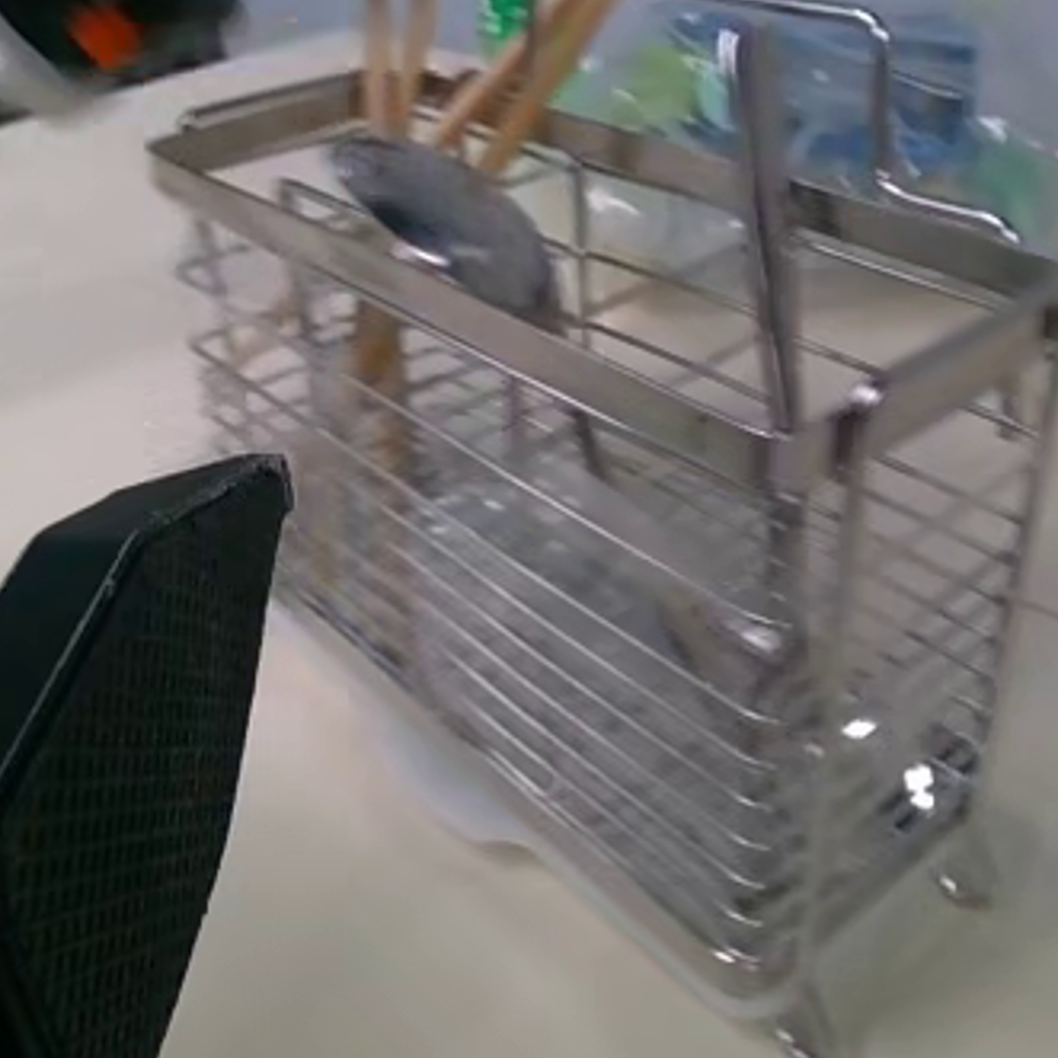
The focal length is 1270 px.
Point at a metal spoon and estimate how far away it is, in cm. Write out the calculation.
Position in the image: (442, 212)
Edge pixels: (337, 148), (558, 283)
Span in pixels = √((558 - 337)² + (283 - 148)²) = 259 px
True span ≈ 4.6 cm
Depth = focal length · true span / span in pixels = 1270 · 4.6 / 259 = 22.6 cm
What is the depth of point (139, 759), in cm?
7.2
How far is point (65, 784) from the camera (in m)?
0.06
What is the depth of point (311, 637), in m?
0.34
